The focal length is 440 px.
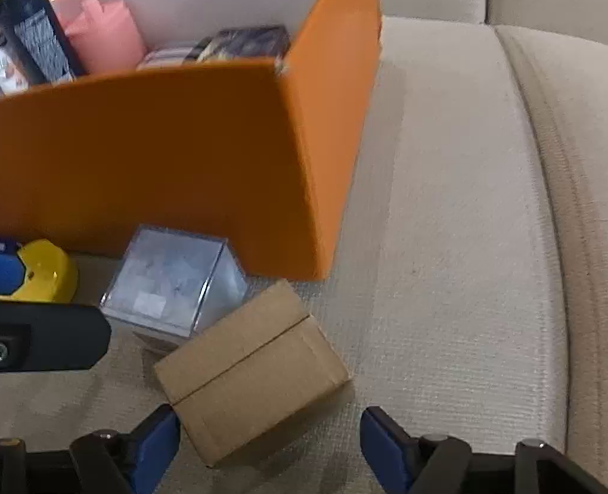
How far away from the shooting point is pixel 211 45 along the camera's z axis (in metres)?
0.31

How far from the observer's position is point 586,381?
0.16 meters

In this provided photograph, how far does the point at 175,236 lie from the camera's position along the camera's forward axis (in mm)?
185

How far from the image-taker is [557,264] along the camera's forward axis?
0.20 meters

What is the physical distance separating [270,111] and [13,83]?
266mm

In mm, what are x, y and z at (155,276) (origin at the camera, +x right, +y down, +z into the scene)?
(-61, 11, 174)

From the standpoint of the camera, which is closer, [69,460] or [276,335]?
[69,460]

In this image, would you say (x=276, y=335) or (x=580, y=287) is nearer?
(x=276, y=335)

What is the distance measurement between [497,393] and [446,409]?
0.02 metres

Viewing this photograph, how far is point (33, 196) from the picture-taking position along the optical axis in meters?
0.20

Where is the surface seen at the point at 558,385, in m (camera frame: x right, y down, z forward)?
(0.112, 0.056, 0.164)

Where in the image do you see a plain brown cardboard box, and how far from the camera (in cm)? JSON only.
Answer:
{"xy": [250, 372], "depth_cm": 13.2}

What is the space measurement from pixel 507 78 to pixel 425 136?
4.14 inches

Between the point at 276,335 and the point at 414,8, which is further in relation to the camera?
the point at 414,8

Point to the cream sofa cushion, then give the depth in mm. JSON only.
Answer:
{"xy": [458, 193], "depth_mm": 234}

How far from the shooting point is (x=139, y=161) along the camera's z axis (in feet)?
0.53

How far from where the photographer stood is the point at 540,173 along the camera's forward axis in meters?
0.24

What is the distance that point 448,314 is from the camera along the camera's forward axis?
0.20 meters

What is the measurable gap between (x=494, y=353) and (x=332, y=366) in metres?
0.09
